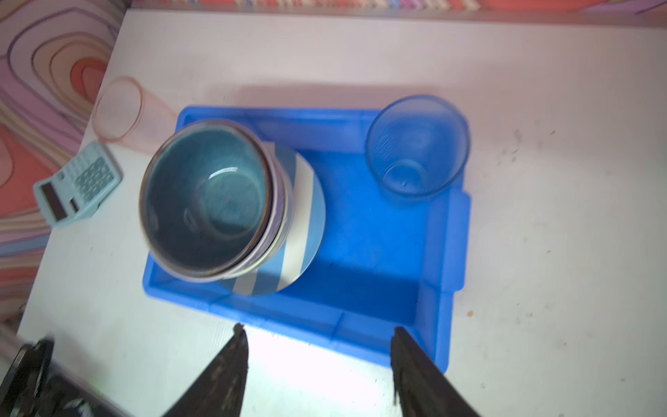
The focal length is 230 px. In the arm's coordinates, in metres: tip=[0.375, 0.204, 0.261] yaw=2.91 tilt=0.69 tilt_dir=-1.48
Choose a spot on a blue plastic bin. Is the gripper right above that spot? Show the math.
Blue plastic bin: pixel (383, 277)
Spot straight below the gripper: (361, 278)
Offset right in the picture: about 0.029 m
Offset up in the picture: about 0.002 m
Picture right, in the arm's axes = (cos(yaw), sin(yaw)) = (cos(2.91), sin(2.91)) = (-0.973, 0.230)
Picture up, in the arm's axes = (-sin(yaw), cos(yaw)) = (-0.230, -0.973)
Move = offset right * picture right + offset up * picture up = 0.029 * (-0.973, 0.230) + 0.002 * (-0.230, -0.973) = (-0.029, 0.005) m
Goal = tip + move = (0.375, 0.204) + (-0.029, 0.005) = (0.346, 0.209) m
Distance to move = sqrt((-0.029)^2 + 0.005^2) = 0.029 m
Lined up (within 0.02 m)? 0.029 >= 0.02, so no
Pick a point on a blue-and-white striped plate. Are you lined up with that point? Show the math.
Blue-and-white striped plate: pixel (279, 272)
Spot straight below the gripper: (361, 278)
Offset right in the picture: about -0.106 m
Offset up in the picture: about 0.009 m
Picture right, in the arm's axes = (cos(yaw), sin(yaw)) = (cos(2.91), sin(2.91)) = (-0.973, 0.230)
Picture up, in the arm's axes = (-sin(yaw), cos(yaw)) = (-0.230, -0.973)
Move = offset right * picture right + offset up * picture up = -0.106 * (-0.973, 0.230) + 0.009 * (-0.230, -0.973) = (0.101, -0.033) m
Goal = tip + move = (0.375, 0.204) + (0.101, -0.033) = (0.476, 0.171) m
Distance to move = sqrt(0.101^2 + (-0.033)^2) = 0.106 m
Lined up (within 0.02 m)? 0.106 >= 0.02, so no
